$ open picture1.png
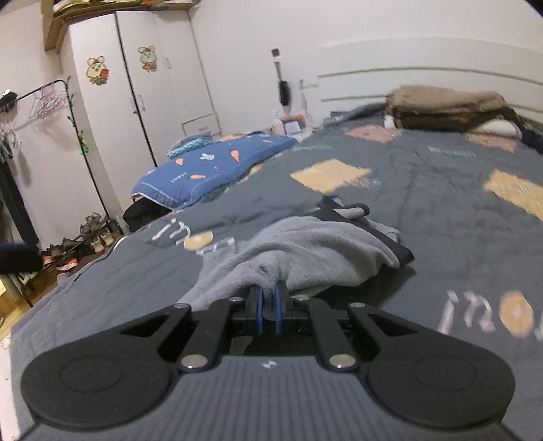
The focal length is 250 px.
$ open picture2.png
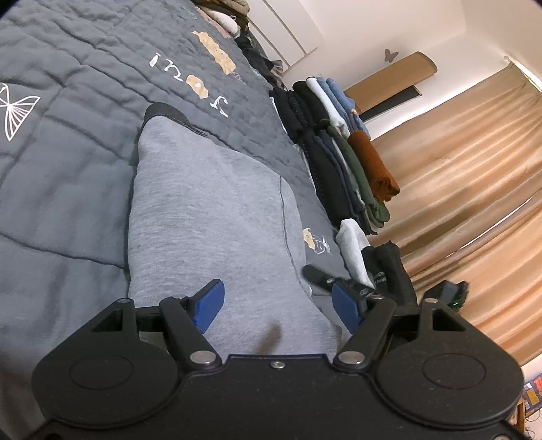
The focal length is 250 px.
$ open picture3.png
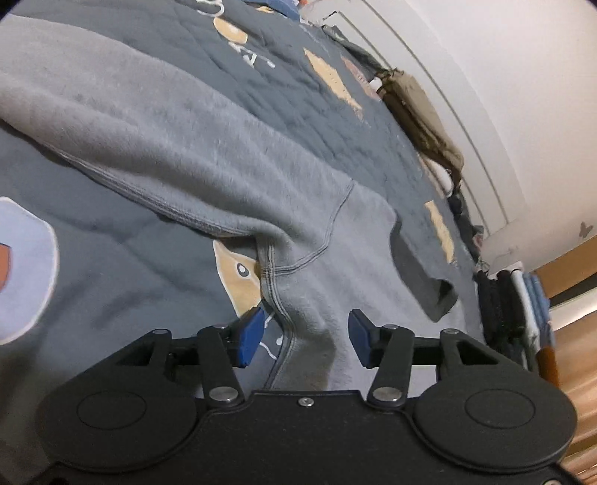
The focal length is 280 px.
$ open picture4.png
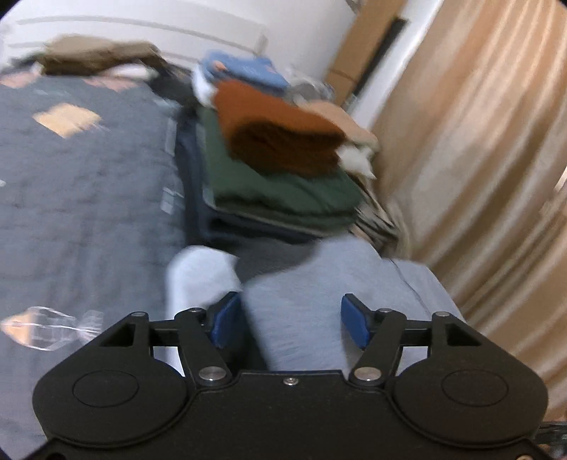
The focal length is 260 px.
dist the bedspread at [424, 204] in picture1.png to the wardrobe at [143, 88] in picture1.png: 80 in.
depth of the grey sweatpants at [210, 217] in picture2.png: 7 in.
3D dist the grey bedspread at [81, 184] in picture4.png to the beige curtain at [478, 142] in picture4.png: 51 in.
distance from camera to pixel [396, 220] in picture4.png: 48 in.
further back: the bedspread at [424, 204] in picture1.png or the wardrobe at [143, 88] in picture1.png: The wardrobe.
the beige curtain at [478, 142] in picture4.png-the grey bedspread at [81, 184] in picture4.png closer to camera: The grey bedspread.
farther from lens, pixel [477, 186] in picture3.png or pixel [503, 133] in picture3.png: Pixel [477, 186] in picture3.png.
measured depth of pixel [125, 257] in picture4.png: 13 in.
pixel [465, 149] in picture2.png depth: 54 in.
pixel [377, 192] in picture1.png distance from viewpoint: 21 in.
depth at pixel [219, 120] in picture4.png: 16 in.
